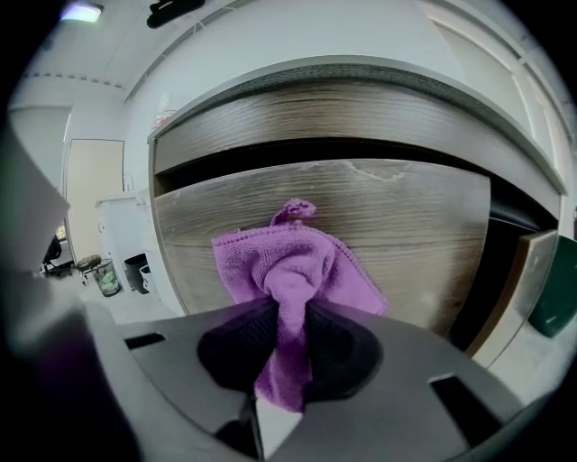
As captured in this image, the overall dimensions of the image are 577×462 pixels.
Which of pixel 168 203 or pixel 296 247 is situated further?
pixel 168 203

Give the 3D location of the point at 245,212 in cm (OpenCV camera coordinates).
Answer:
(-3.4, -1.4, 10.2)

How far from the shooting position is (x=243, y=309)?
0.257ft

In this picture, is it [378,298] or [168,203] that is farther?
[168,203]

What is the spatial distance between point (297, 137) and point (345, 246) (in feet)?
0.27

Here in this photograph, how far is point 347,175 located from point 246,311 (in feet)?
0.35

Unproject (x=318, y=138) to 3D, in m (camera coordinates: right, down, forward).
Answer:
(0.018, -0.060, 0.077)

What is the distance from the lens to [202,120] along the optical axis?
93 mm

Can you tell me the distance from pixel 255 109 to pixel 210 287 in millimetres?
175

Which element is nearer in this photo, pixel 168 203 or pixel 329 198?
pixel 329 198

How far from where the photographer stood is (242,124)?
8.6 centimetres

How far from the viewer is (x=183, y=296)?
16.0 centimetres

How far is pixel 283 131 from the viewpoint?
0.264ft

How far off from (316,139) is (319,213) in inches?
1.93

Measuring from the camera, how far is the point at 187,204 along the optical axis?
116 millimetres

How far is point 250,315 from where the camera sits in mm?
72

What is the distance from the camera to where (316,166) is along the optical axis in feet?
0.27

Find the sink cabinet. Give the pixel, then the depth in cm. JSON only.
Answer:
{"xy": [361, 216], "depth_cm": 8.3}
